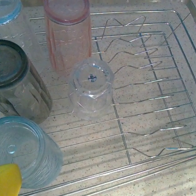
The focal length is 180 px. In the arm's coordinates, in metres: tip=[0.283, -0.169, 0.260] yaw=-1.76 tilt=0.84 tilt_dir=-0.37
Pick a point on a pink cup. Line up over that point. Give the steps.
Pink cup: pixel (67, 34)
Spot straight below the gripper: (81, 174)
Error right in the image ≈ -0.037 m
Error up in the image ≈ 0.181 m
Image right, in the arm's axes = (cos(yaw), sin(yaw)) = (cos(-1.76), sin(-1.76)) = (-0.188, -0.982)
Image up, in the arm's axes = (-sin(yaw), cos(yaw)) = (0.982, -0.188)
Move = error right × image right + error up × image up = -0.037 × (-0.188, -0.982) + 0.181 × (0.982, -0.188) = (0.185, 0.002) m
Target = tip + move = (0.283, -0.169) + (0.185, 0.002) = (0.468, -0.167) m
Length of the move = √(0.185² + 0.002²) = 0.185 m
Lined up to begin with (within 0.02 m)? 0.185 ≥ 0.02, so no
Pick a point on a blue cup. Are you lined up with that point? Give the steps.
Blue cup: pixel (16, 151)
Spot straight below the gripper: (81, 174)
Error right in the image ≈ -0.071 m
Error up in the image ≈ 0.020 m
Image right, in the arm's axes = (cos(yaw), sin(yaw)) = (cos(-1.76), sin(-1.76)) = (-0.188, -0.982)
Image up, in the arm's axes = (-sin(yaw), cos(yaw)) = (0.982, -0.188)
Move = error right × image right + error up × image up = -0.071 × (-0.188, -0.982) + 0.020 × (0.982, -0.188) = (0.033, 0.066) m
Target = tip + move = (0.283, -0.169) + (0.033, 0.066) = (0.316, -0.103) m
Length of the move = √(0.033² + 0.066²) = 0.074 m
Lined up (within 0.02 m)? 0.074 ≥ 0.02, so no
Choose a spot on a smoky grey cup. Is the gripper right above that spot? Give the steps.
Smoky grey cup: pixel (5, 77)
Spot straight below the gripper: (81, 174)
Error right in the image ≈ -0.096 m
Error up in the image ≈ 0.097 m
Image right, in the arm's axes = (cos(yaw), sin(yaw)) = (cos(-1.76), sin(-1.76)) = (-0.188, -0.982)
Image up, in the arm's axes = (-sin(yaw), cos(yaw)) = (0.982, -0.188)
Move = error right × image right + error up × image up = -0.096 × (-0.188, -0.982) + 0.097 × (0.982, -0.188) = (0.113, 0.076) m
Target = tip + move = (0.283, -0.169) + (0.113, 0.076) = (0.396, -0.093) m
Length of the move = √(0.113² + 0.076²) = 0.136 m
Lined up (within 0.02 m)? 0.136 ≥ 0.02, so no
